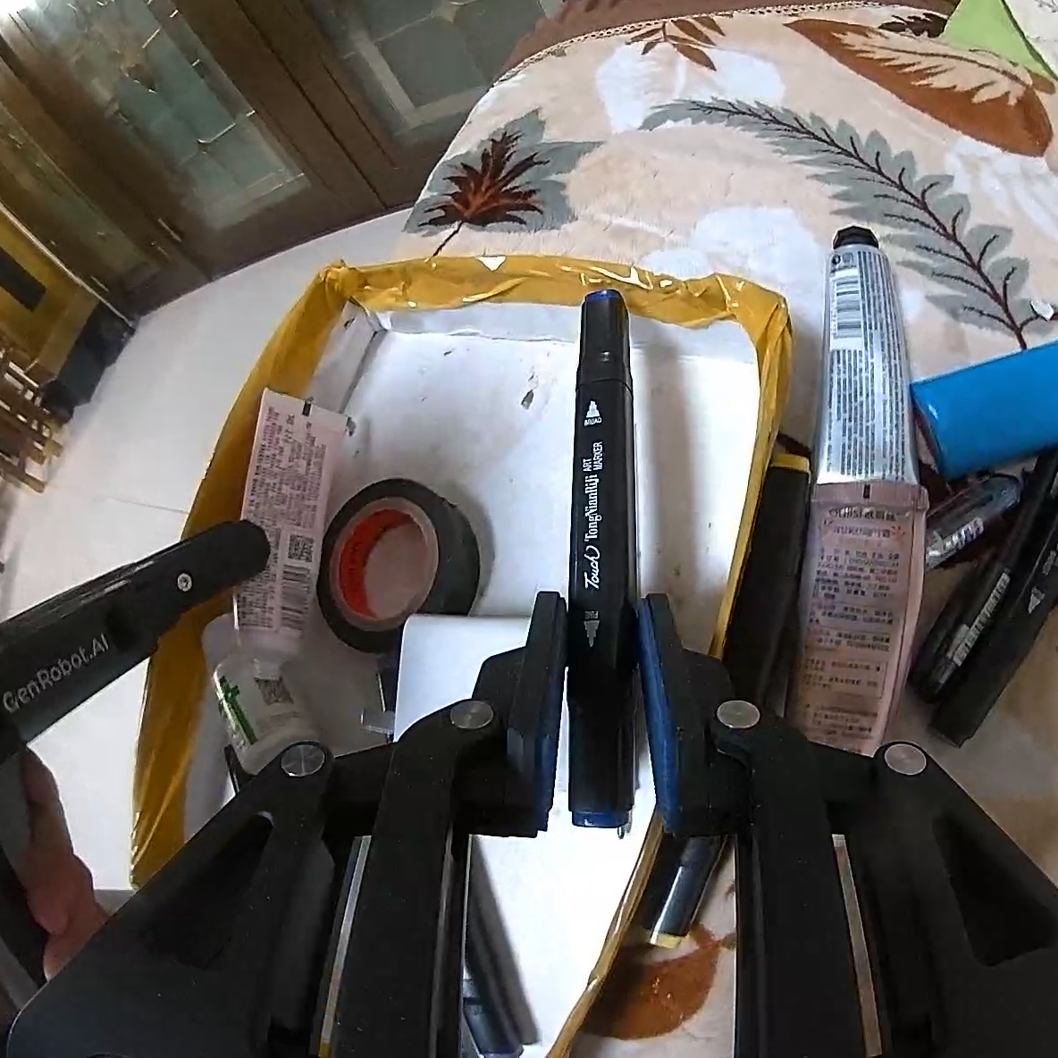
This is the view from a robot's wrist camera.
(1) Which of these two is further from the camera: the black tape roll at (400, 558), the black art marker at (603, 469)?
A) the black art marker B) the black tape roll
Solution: B) the black tape roll
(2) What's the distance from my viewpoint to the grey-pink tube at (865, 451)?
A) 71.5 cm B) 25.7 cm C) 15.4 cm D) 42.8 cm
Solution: C) 15.4 cm
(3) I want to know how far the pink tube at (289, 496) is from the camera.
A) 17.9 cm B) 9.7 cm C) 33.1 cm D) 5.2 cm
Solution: A) 17.9 cm
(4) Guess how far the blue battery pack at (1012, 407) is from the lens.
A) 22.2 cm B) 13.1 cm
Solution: B) 13.1 cm
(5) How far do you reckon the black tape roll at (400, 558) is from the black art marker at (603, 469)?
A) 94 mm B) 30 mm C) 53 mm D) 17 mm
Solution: A) 94 mm
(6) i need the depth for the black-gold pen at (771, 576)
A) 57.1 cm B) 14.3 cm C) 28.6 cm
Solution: B) 14.3 cm
